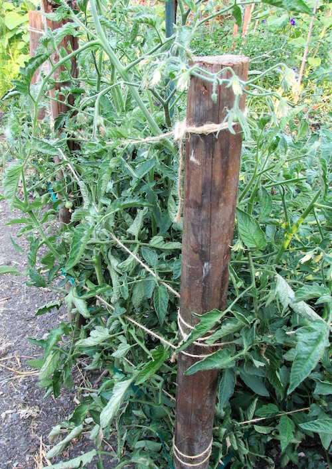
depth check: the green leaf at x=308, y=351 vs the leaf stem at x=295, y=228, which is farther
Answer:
the leaf stem
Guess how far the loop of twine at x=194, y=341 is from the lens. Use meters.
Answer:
around 0.962 m
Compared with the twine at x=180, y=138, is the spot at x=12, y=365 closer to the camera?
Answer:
no
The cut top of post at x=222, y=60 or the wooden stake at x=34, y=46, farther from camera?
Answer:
the wooden stake
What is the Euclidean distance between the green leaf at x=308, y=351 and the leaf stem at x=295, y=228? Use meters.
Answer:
around 0.222 m
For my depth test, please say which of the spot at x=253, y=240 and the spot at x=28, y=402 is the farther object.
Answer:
the spot at x=28, y=402
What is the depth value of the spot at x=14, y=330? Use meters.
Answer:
around 1.876 m
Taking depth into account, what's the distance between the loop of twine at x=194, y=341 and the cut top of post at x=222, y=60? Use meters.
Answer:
around 0.435 m
